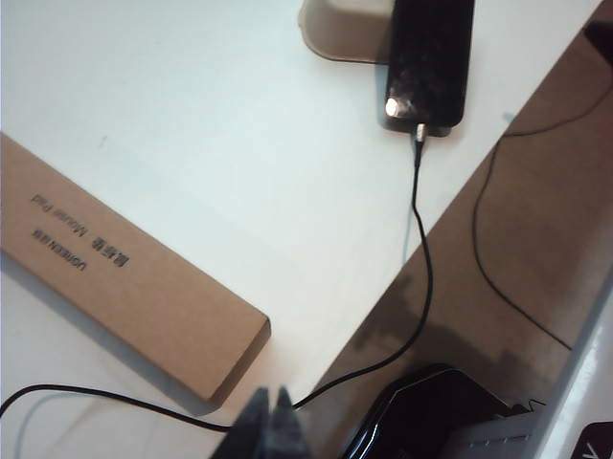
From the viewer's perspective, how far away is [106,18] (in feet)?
1.53

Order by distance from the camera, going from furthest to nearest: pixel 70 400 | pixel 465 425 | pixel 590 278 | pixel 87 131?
pixel 590 278, pixel 465 425, pixel 87 131, pixel 70 400

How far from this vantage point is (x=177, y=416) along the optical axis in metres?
0.32

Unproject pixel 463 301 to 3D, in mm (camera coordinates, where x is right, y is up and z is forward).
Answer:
(397, -191, 1168)

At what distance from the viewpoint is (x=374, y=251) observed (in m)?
0.40

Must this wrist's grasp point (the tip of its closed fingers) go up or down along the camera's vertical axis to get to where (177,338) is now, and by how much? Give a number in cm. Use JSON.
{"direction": "down", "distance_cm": 3.3}

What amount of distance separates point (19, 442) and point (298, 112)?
1.191 feet

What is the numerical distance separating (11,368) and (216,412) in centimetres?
15.6

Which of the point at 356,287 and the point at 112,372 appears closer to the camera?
the point at 112,372

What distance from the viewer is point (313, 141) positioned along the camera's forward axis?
43.8 centimetres

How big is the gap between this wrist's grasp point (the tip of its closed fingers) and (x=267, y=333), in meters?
0.24

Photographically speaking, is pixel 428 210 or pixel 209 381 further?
pixel 428 210

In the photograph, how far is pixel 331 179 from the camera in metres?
0.42

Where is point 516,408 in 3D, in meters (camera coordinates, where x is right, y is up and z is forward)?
(0.441, -0.390, 0.955)

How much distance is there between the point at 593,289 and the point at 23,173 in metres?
1.36

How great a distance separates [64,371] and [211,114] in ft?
0.86

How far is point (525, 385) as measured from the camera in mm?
1101

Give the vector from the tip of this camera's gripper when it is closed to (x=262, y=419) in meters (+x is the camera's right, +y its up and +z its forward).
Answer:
(-0.001, 0.000, -0.008)

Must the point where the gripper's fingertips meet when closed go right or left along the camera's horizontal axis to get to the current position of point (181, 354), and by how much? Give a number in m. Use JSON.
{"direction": "left", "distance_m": 0.077}

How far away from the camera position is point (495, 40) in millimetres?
520

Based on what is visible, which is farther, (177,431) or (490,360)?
(490,360)

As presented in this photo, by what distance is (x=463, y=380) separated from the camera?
3.179 ft

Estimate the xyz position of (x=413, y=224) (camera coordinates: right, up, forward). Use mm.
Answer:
(94, 6, 413)

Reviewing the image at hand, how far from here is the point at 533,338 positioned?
3.773 feet

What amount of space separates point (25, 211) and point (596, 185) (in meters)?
1.52

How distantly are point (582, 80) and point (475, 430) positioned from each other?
132.2 cm

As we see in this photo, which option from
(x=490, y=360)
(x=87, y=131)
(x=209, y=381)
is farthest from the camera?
(x=490, y=360)
